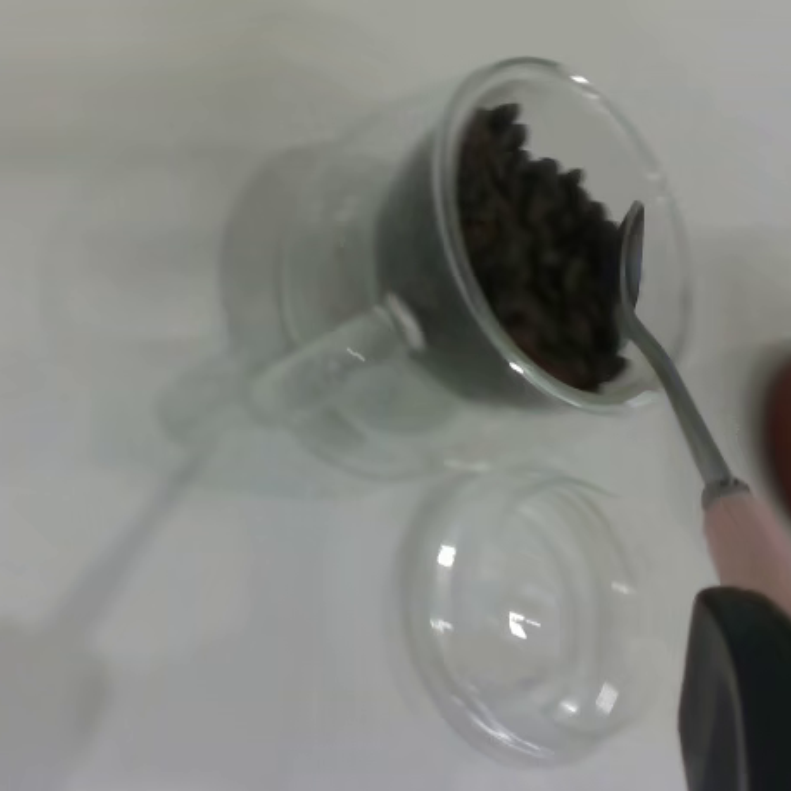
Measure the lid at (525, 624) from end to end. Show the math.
Actual size ≈ 8.9 cm
Edges: (505, 472), (544, 763)
Size in pixels = √((544 − 505)² + (763 − 472)²) = 294 px
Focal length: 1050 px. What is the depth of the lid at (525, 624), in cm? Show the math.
Depth = focal length × actual size / size in pixels = 1050 × 8.9 / 294 = 31.8 cm
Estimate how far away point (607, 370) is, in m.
0.270
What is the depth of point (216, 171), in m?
0.291
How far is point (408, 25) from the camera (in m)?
0.351
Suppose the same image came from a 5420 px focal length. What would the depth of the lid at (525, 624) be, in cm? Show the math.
Depth = focal length × actual size / size in pixels = 5420 × 8.9 / 294 = 164.1 cm
